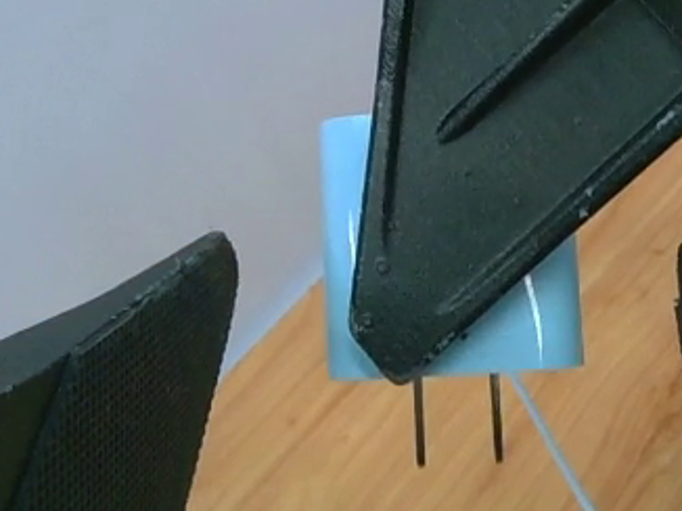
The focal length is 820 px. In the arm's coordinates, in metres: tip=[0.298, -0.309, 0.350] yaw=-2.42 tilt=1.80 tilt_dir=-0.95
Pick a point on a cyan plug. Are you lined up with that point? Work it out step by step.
Cyan plug: pixel (532, 327)
Spot straight below the gripper: (453, 269)
Gap right in the picture: about 0.015 m
Gap up in the picture: about -0.021 m
Picture right, in the arm's axes = (cos(yaw), sin(yaw)) = (cos(-2.42), sin(-2.42)) = (-0.751, -0.661)
Picture up, in the arm's axes = (-sin(yaw), cos(yaw)) = (0.661, -0.751)
Move = gap right * picture right + gap up * picture up = 0.015 * (-0.751, -0.661) + (-0.021) * (0.661, -0.751) = (-0.025, 0.006) m
Target = tip + move = (0.298, -0.309) + (-0.025, 0.006) = (0.273, -0.303) m
Length of the move = sqrt((-0.025)^2 + 0.006^2) = 0.026 m
Lined up (within 0.02 m)? 0.026 >= 0.02, so no
